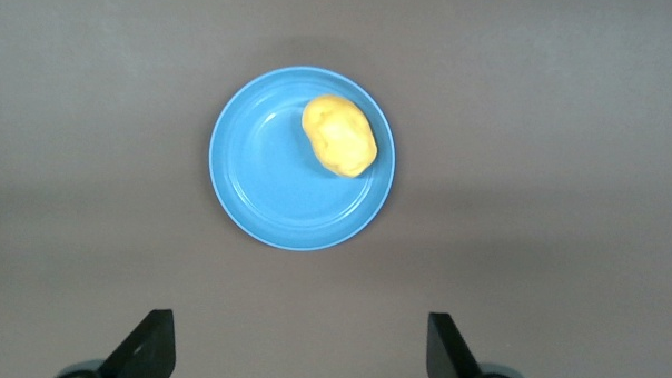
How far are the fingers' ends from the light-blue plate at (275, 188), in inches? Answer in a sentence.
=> Measured at the fingertips, my distance to the light-blue plate at (275, 188) is 12 inches.
